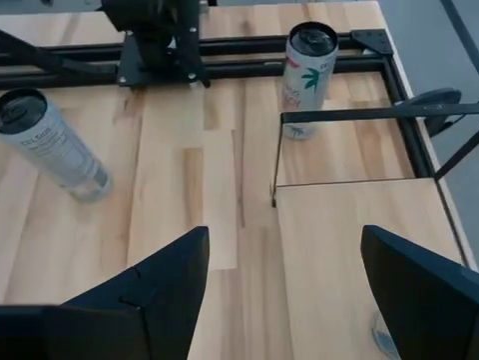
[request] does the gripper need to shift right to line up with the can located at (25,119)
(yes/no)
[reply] No.
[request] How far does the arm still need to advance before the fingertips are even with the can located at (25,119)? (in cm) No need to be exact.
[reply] 21 centimeters or so.
